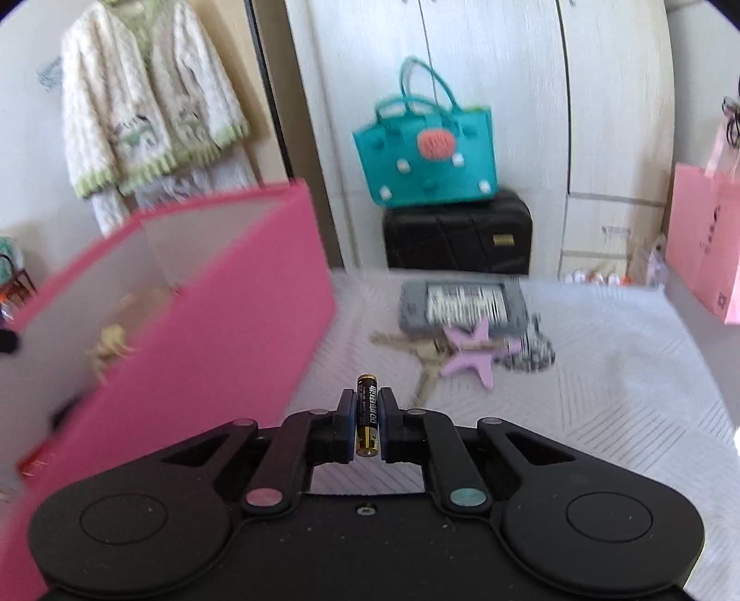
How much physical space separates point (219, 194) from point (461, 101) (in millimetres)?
764

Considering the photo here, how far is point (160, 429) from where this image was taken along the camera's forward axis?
4.51 inches

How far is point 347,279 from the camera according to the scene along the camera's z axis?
0.313 meters

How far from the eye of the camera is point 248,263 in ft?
0.548

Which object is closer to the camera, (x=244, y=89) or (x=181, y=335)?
(x=181, y=335)

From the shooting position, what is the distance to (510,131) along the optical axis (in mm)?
744

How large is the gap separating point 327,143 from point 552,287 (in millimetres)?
846

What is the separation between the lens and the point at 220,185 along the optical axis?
1.082 meters

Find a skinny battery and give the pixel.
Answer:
[368, 416]

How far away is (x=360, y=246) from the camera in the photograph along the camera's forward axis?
1.105 metres

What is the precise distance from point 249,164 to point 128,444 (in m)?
1.201

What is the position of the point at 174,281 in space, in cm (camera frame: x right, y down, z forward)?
(-20.3, -4.3, 32.6)

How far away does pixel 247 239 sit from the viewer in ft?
0.537

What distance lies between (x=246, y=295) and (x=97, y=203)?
909 millimetres

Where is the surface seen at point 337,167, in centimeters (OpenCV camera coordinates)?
(-7.9, -45.7, 94.3)

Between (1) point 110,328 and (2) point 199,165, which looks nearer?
(1) point 110,328

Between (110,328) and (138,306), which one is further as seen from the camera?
(138,306)

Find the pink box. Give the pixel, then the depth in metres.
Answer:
(208, 319), 0.142 metres

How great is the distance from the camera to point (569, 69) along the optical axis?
0.576 metres
